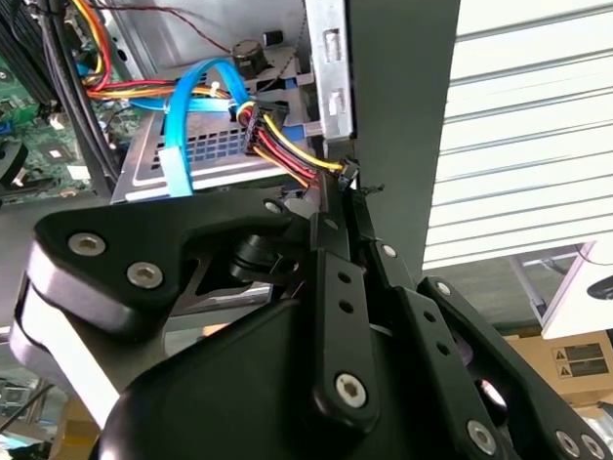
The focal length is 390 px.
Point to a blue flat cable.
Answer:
(174,121)

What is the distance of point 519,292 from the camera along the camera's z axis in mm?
2280

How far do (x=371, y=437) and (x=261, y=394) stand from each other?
0.021 m

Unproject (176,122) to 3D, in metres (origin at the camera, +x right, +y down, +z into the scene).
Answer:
(-0.048, -0.039, 0.140)

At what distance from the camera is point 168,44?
11.36 inches

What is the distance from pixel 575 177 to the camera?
1.441 feet

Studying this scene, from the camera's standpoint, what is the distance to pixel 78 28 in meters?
0.255

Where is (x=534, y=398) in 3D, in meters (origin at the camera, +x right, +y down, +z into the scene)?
(0.050, 0.037, 0.085)

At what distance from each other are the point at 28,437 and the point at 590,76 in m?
2.107

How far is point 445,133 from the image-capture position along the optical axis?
37.9 cm

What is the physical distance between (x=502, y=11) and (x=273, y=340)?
32.8 centimetres

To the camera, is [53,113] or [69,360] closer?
[69,360]

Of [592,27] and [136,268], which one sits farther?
[592,27]

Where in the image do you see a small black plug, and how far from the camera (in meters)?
(347, 172), 0.155 meters

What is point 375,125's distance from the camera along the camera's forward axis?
0.507 feet

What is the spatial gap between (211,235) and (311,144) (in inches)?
5.33

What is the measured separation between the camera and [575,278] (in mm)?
850

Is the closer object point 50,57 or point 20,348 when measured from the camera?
point 20,348

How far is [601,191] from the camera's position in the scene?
0.461m
